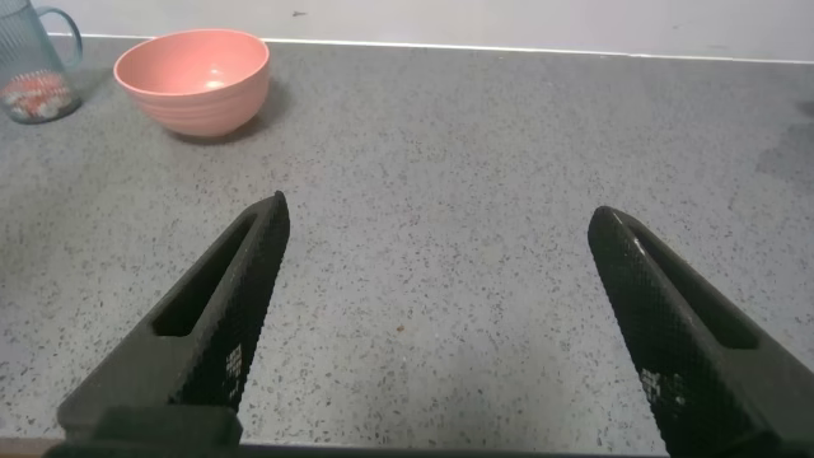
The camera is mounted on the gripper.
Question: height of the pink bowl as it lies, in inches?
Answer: 2.8

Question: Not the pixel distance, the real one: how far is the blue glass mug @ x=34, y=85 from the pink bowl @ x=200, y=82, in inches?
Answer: 6.5

